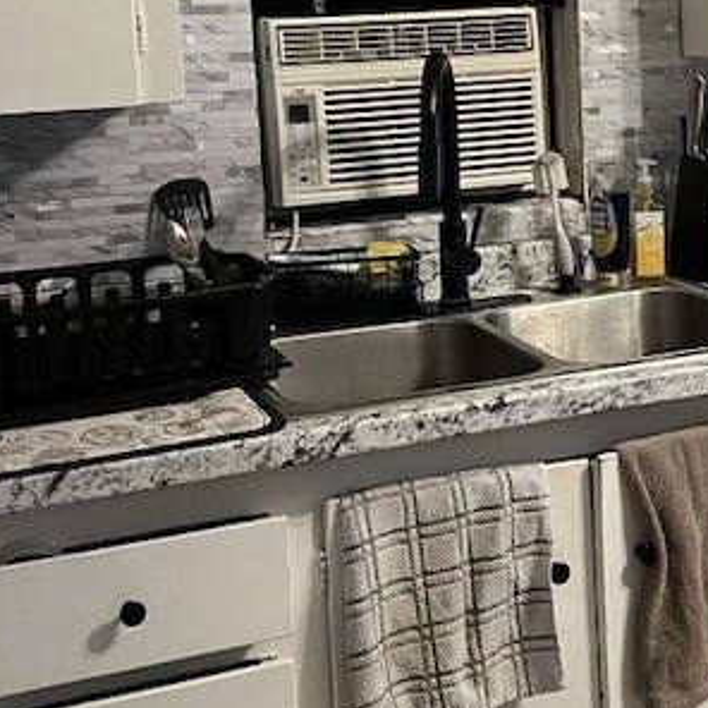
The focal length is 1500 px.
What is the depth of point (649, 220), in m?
2.61
